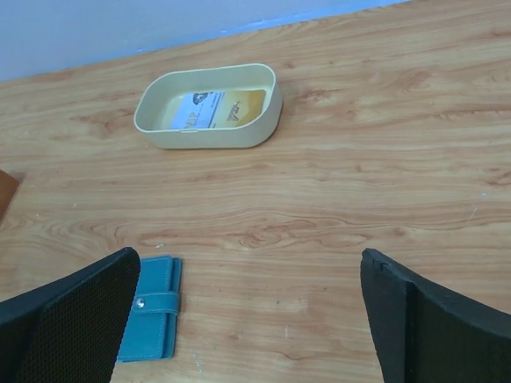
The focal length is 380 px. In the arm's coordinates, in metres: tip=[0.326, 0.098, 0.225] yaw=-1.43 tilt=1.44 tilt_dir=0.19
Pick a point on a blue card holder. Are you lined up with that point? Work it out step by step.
Blue card holder: pixel (147, 344)
Where the gripper would land if lowered vertically: (333, 359)
Gap right in the image ≈ -0.173 m
Gap up in the image ≈ 0.018 m
Image right, in the arm's axes = (cos(yaw), sin(yaw)) = (cos(-1.43), sin(-1.43)) = (0.140, -0.990)
Image up, in the arm's axes = (-sin(yaw), cos(yaw)) = (0.990, 0.140)
Move = gap right × image right + gap up × image up = -0.173 × (0.140, -0.990) + 0.018 × (0.990, 0.140) = (-0.006, 0.174) m
New position = tip + move = (0.326, 0.098) + (-0.006, 0.174) = (0.320, 0.272) m
Distance to move = √((-0.006)² + 0.174²) = 0.174 m
Lined up (within 0.02 m)? 0.174 ≥ 0.02, so no
